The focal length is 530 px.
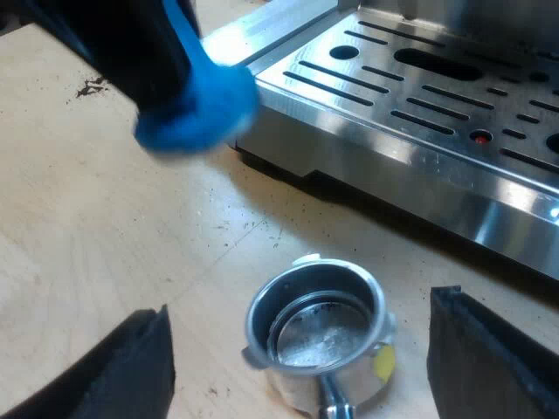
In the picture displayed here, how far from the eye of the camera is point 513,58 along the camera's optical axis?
1.056ft

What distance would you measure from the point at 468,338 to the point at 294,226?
0.22 m

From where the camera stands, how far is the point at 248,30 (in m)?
0.39

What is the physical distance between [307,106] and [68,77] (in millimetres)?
273

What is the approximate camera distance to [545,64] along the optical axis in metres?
0.32

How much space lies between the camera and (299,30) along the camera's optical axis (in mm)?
387

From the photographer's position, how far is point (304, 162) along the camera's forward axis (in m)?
0.32

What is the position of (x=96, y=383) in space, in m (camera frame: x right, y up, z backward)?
(-0.028, -0.025, -0.080)

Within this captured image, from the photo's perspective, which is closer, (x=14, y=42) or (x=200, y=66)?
(x=200, y=66)

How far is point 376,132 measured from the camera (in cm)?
28.2

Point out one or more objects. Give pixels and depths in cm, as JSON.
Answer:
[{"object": "pale wooden table", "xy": [87, 227], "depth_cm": 33.2}]

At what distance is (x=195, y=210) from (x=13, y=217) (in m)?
0.12

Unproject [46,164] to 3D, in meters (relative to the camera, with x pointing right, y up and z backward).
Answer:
(-0.172, 0.039, -0.385)

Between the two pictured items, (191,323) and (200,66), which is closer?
(200,66)

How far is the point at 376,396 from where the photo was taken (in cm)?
23.5

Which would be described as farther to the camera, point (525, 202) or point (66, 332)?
point (66, 332)

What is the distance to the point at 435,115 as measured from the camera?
0.29 meters

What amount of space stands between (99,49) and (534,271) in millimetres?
205
